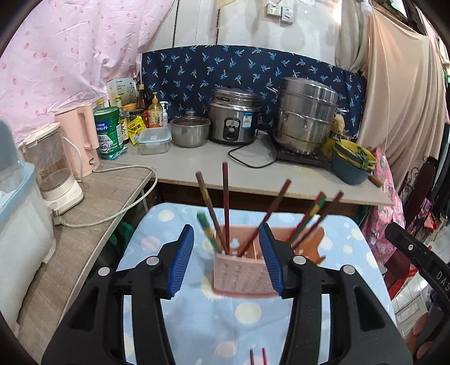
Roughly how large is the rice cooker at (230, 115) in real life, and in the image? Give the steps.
Real size ≈ 22.7 cm
Edges: (208, 115), (257, 115)
Size in the image = 257 − 208 = 49 px
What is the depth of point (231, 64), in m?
0.814
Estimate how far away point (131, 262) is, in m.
0.317
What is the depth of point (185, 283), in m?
0.300
